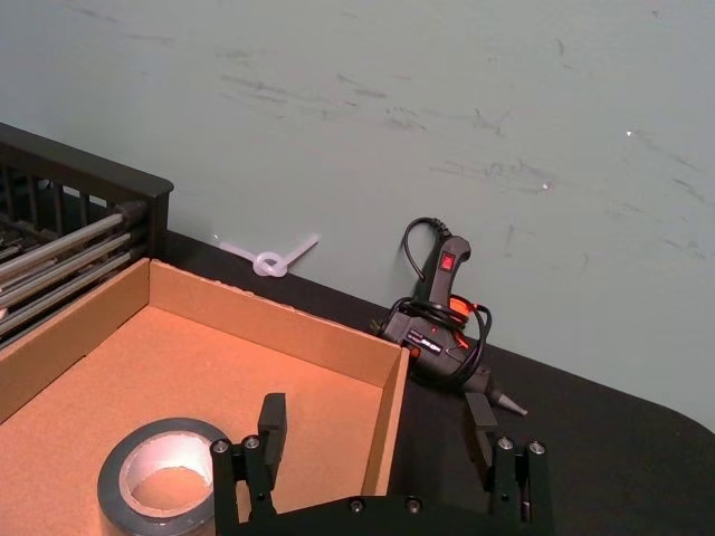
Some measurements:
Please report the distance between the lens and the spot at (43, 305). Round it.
About 24 cm
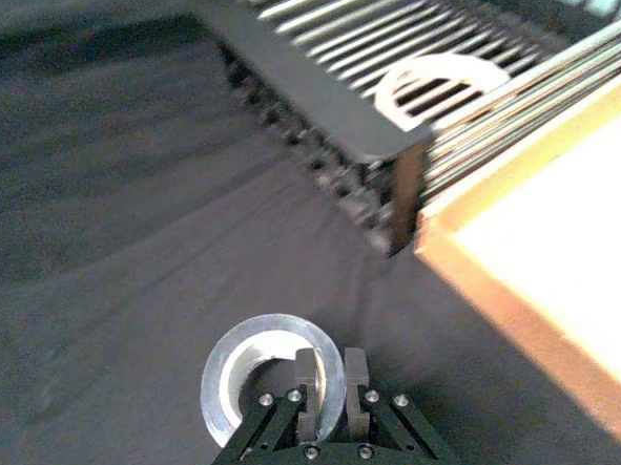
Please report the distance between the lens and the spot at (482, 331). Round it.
About 21 cm
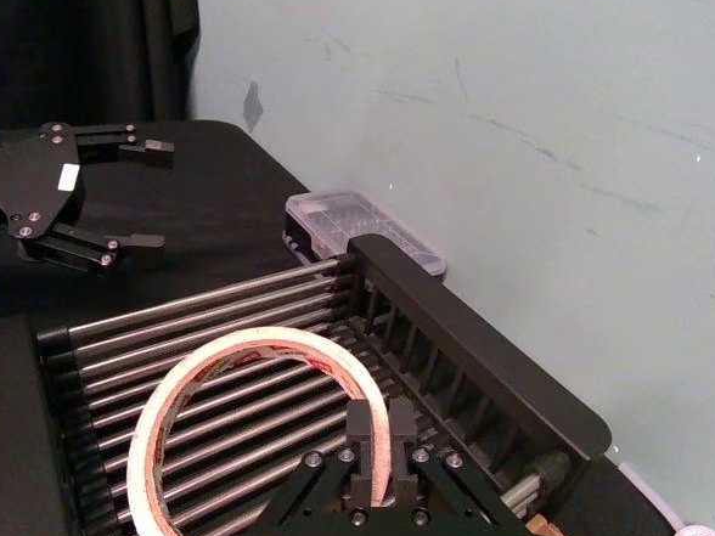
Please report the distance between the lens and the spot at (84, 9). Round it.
About 78 cm
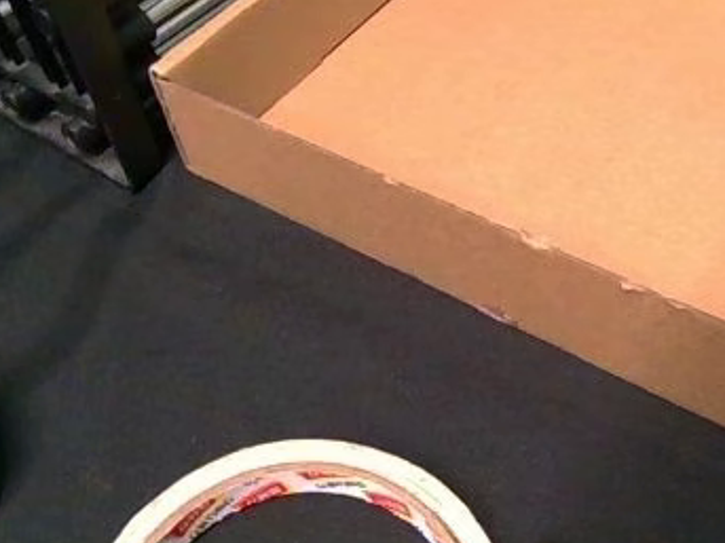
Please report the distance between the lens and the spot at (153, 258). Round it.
About 26 cm
